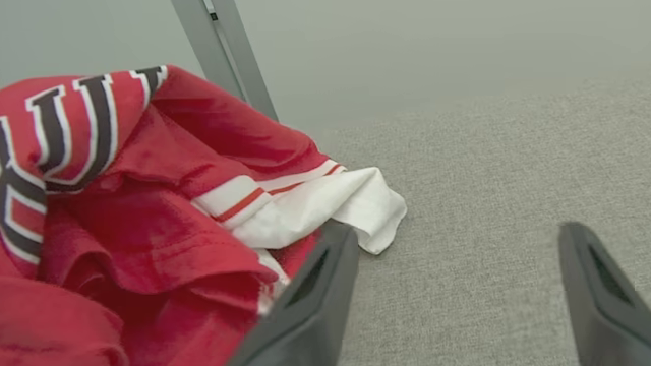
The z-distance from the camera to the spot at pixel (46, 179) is 0.182 metres.
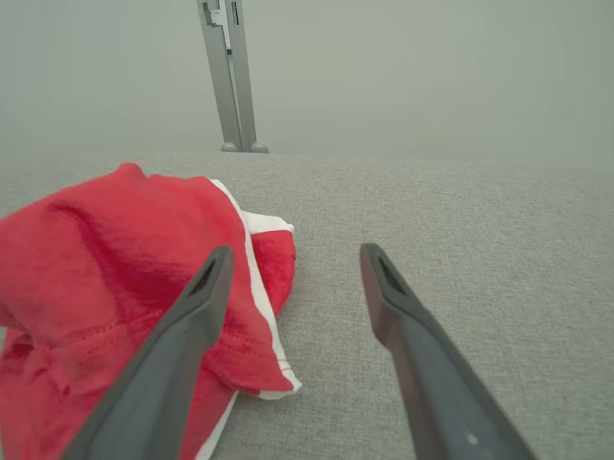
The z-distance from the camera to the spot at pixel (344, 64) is 0.575 metres.
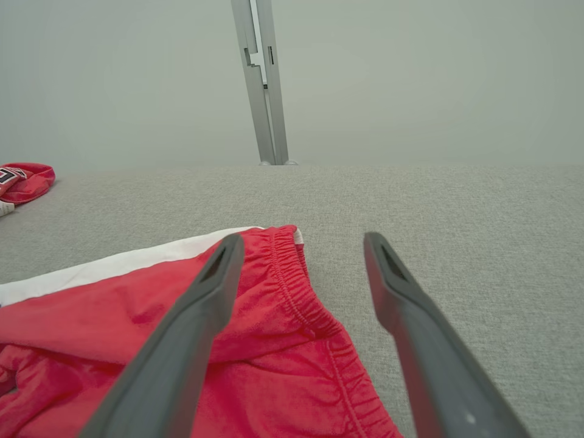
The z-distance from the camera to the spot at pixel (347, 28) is 0.585 metres.
